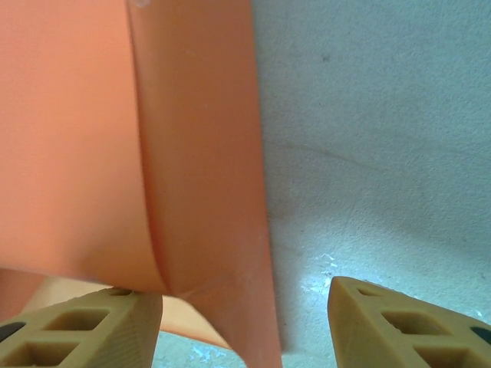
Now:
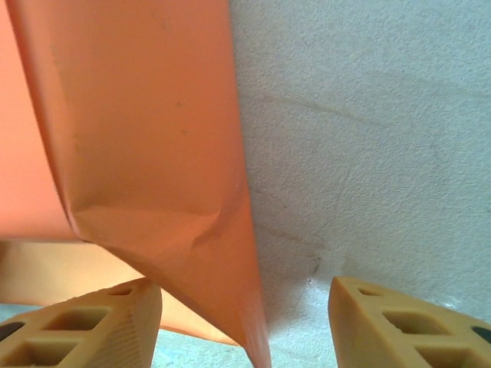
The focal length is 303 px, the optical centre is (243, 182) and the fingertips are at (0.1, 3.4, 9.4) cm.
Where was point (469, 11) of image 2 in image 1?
[445, 88]
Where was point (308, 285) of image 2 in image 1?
[320, 295]
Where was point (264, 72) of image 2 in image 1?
[286, 125]
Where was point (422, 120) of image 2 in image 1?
[411, 168]
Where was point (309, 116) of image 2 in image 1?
[322, 160]
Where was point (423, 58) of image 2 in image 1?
[411, 121]
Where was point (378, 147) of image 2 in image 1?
[377, 187]
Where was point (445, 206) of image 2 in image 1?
[430, 235]
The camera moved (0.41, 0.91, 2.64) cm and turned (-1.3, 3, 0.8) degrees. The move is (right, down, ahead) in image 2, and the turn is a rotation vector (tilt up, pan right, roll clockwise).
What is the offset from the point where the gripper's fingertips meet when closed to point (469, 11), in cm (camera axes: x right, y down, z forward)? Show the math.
In image 1: (445, 88)
Lens distortion: small
With the camera's turn undone = (445, 88) rotated by (1.3, -3, -0.8) degrees = (423, 81)
Disparity in y = 81 − 11 = 70 px
Pixels from centre = 81 − 182 = -101 px
Depth = (focal length × move down − pixels from centre × move ahead) ÷ disparity = (303 × 0.91 − (-101) × 2.64) ÷ 70 = (275.73 − (-266.64)) ÷ 70 = 542.37 ÷ 70 = 7.7 cm
Right of the camera = (x − centre x) × depth ÷ focal length = (469 − 243) × 7.7 ÷ 303 = 5.7 cm
Down from the camera = (y − centre y) × depth ÷ focal length = (11 − 182) × 7.7 ÷ 303 = -4.3 cm
Offset = (right, down, depth) − fingertips = (5.7, -4.3, 7.7) − (0.1, 3.4, 9.4) = (5.6, -7.7, -1.7) cm
Between the fingers? no
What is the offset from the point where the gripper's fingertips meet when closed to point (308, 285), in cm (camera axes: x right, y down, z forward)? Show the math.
In image 1: (320, 295)
Lens distortion: small
With the camera's turn undone = (320, 295) rotated by (1.3, -3, -0.8) degrees = (304, 285)
Disparity in x = 304 − 308 = -4 px, too small to triangulate
Estimated depth ≈ 10.6 cm
Right of the camera = (x − centre x) × depth ÷ focal length = (308 − 243) × 10.6 ÷ 303 = 2.3 cm
Down from the camera = (y − centre y) × depth ÷ focal length = (285 − 182) × 10.6 ÷ 303 = 3.6 cm
Offset = (right, down, depth) − fingertips = (2.3, 3.6, 10.6) − (0.1, 3.4, 9.4) = (2.2, 0.2, 1.2) cm
Between the fingers? maybe
